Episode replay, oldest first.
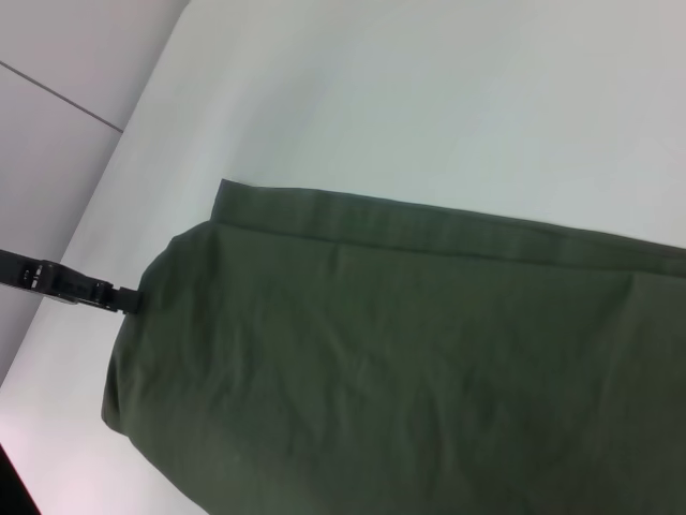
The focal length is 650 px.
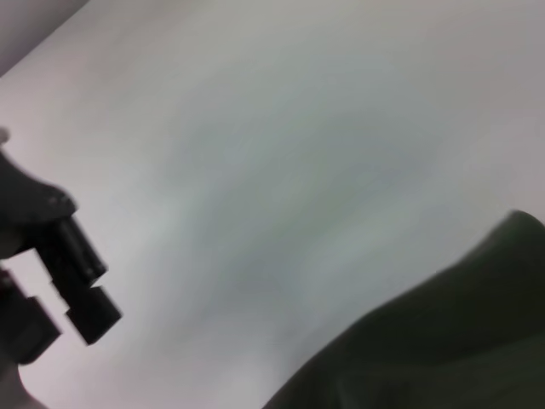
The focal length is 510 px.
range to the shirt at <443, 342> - 0.262 metres
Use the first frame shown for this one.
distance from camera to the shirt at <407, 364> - 0.359 metres
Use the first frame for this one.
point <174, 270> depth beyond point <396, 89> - 0.098 metres
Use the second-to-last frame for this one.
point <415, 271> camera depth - 0.384 metres
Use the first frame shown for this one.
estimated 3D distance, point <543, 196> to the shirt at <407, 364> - 0.115 metres
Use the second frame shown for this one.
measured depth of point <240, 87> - 0.422 metres
